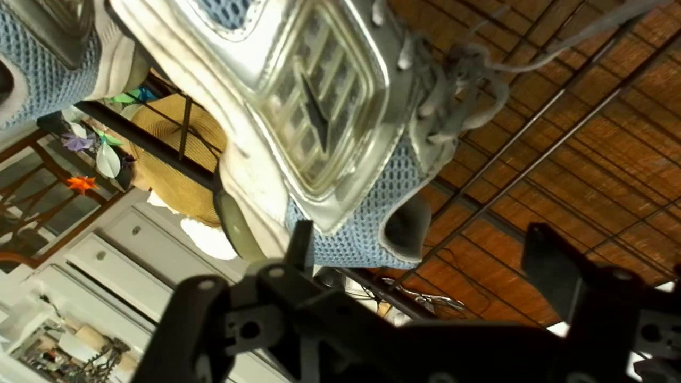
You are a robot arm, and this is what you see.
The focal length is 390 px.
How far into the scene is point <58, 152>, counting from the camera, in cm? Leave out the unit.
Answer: 173.0
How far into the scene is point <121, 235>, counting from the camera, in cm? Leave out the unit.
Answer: 179.2
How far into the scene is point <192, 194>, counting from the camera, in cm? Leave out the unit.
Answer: 69.4
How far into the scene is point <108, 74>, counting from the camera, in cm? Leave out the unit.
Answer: 24.2
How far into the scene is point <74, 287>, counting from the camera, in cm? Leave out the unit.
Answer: 165.2
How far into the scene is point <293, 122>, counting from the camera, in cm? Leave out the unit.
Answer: 15.1
